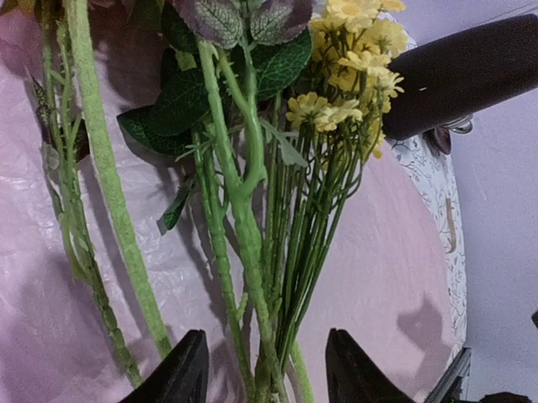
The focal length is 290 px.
**Where would you grab the black vase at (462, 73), its right or left side, to pull it in toward the middle of the image?
Options: right | left**
left

**To get the black vase out of the picture by the shortest sideways route, do I slide it right or left?
Options: right | left**
right

